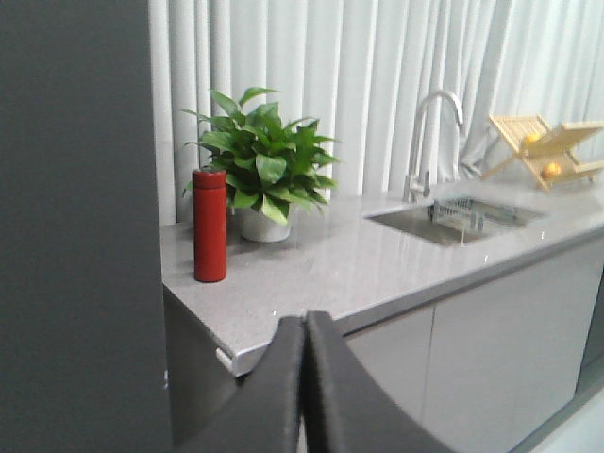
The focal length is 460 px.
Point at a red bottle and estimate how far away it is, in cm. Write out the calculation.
Location: (209, 181)
Edges: (209, 169), (211, 281)
Size in the image = √((211 - 209)² + (281 - 169)²) = 112 px
Physical size ≈ 23.2 cm
Distance = focal length · physical size / size in the image = 460 · 23.2 / 112 = 95.3 cm
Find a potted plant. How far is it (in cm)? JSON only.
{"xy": [271, 159], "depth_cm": 102.7}
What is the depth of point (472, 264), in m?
1.03
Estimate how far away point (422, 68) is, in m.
1.67
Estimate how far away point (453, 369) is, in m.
1.14
